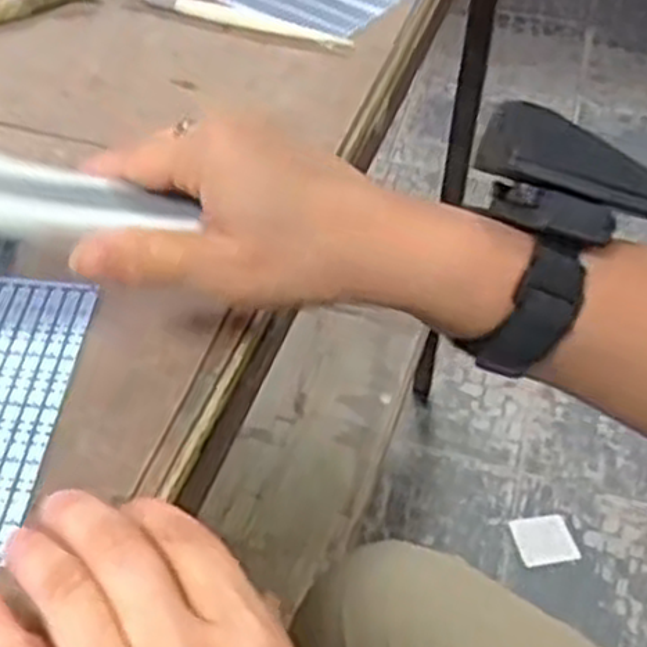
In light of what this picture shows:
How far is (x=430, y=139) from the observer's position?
5.766 feet

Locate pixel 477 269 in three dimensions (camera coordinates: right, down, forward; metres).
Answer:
(0.055, -0.020, 0.363)

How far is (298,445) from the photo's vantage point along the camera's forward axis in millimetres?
1017

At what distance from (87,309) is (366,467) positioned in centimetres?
63.2

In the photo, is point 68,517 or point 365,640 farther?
point 365,640

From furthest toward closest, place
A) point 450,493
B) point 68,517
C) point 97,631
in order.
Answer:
point 450,493 > point 68,517 > point 97,631

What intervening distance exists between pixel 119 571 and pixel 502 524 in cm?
104.1

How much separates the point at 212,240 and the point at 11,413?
107 millimetres

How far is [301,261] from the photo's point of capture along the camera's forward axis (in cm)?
34.6

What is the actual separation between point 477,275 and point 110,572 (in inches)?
6.67

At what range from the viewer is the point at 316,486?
98.5cm

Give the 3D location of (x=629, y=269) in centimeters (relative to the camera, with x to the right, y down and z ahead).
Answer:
(11.6, -2.1, 38.9)

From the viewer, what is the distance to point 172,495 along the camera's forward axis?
14.39 inches

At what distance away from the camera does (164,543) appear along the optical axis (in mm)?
291

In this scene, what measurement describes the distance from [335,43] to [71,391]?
29.3 centimetres

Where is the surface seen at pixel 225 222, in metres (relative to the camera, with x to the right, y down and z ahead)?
(-0.035, -0.036, 0.347)

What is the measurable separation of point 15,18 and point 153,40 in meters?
0.089

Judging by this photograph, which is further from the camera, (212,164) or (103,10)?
(103,10)

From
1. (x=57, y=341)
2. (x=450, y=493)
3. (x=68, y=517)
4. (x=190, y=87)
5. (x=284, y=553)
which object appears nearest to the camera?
(x=68, y=517)

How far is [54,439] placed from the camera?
14.44 inches

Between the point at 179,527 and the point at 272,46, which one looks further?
the point at 272,46

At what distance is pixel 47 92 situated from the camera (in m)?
0.535

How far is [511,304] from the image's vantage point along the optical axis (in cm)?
36.8
